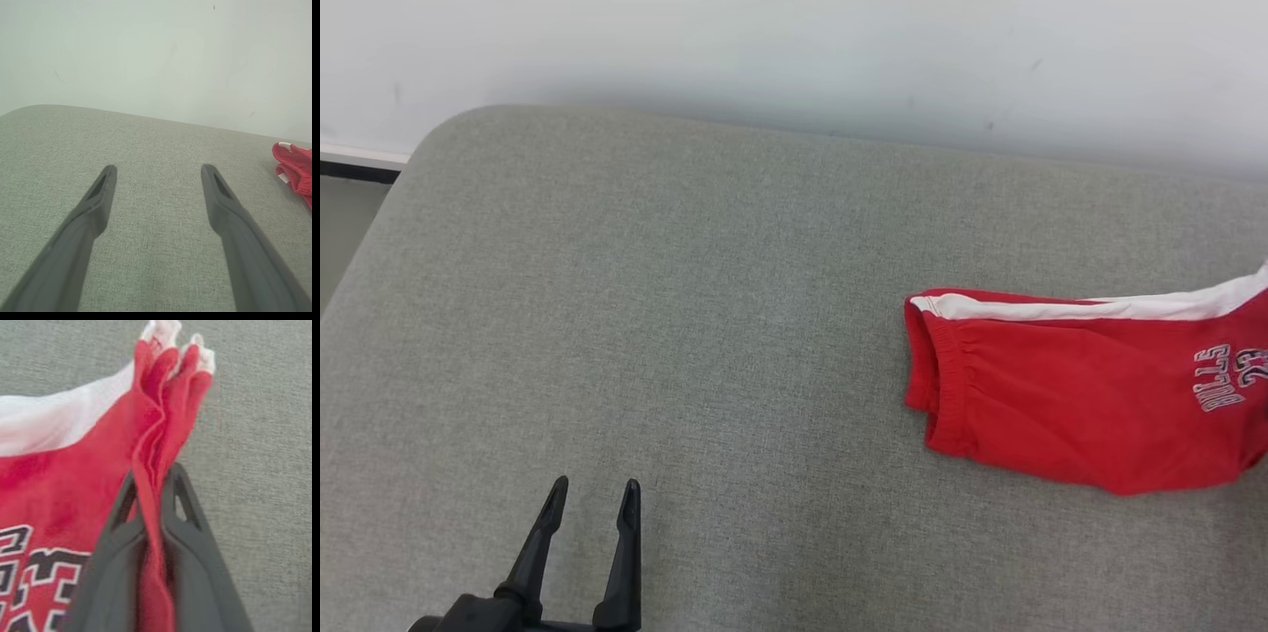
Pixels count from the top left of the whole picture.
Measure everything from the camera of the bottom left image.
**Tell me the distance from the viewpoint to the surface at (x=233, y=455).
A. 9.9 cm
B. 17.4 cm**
B

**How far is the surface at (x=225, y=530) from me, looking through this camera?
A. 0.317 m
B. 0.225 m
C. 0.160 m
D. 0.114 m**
C

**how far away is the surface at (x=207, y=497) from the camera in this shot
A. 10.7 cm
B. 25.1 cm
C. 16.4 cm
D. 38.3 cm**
C

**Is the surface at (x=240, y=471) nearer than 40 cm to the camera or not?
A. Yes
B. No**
A

